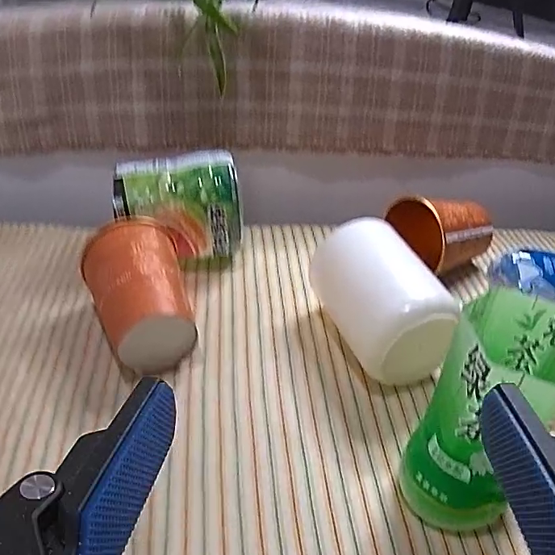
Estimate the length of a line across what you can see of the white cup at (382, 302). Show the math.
True span ≈ 6.9 cm
Endpoints: (343, 338), (424, 265)
Span in pixels = √((424 − 343)² + (338 − 265)²) = 109 px
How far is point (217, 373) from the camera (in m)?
0.306
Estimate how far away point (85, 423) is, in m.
0.257
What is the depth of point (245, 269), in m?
0.405
